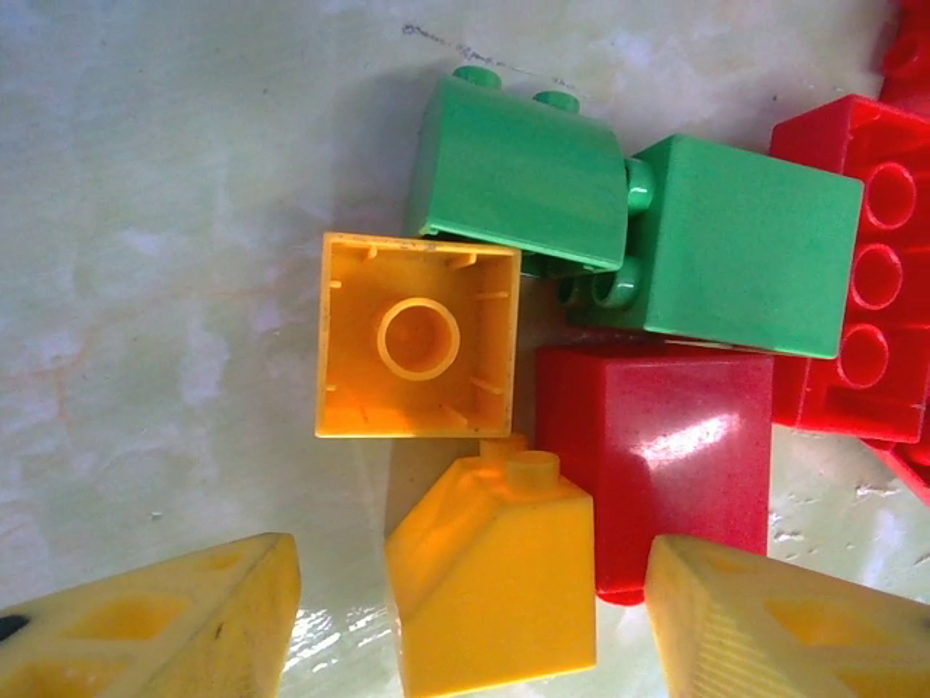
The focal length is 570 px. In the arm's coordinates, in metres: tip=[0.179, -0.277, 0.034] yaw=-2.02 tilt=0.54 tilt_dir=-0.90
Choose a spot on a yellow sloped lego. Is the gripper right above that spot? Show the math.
Yellow sloped lego: at (494, 582)
Spot straight below the gripper: (471, 527)
Error right in the picture ≈ -0.001 m
Error up in the picture ≈ -0.003 m
Picture right, in the arm's axes = (cos(yaw), sin(yaw)) = (cos(-2.02), sin(-2.02)) = (-0.434, -0.901)
Picture up, in the arm's axes = (-sin(yaw), cos(yaw)) = (0.901, -0.434)
Move = error right × picture right + error up × picture up = -0.001 × (-0.434, -0.901) + (-0.003) × (0.901, -0.434) = (-0.002, 0.002) m
Target = tip + move = (0.179, -0.277) + (-0.002, 0.002) = (0.177, -0.275) m
Length of the move = √((-0.002)² + 0.002²) = 0.003 m
Lined up (within 0.02 m)? 0.003 < 0.02, so yes
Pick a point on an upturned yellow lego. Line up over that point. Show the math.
Upturned yellow lego: at (419, 338)
Spot straight below the gripper: (471, 527)
Error right in the picture ≈ -0.007 m
Error up in the picture ≈ 0.031 m
Picture right, in the arm's axes = (cos(yaw), sin(yaw)) = (cos(-2.02), sin(-2.02)) = (-0.434, -0.901)
Picture up, in the arm's axes = (-sin(yaw), cos(yaw)) = (0.901, -0.434)
Move = error right × picture right + error up × picture up = -0.007 × (-0.434, -0.901) + 0.031 × (0.901, -0.434) = (0.031, -0.007) m
Target = tip + move = (0.179, -0.277) + (0.031, -0.007) = (0.210, -0.284) m
Length of the move = √(0.031² + (-0.007)²) = 0.032 m
Lined up before the move (within 0.02 m)? 0.032 ≥ 0.02, so no
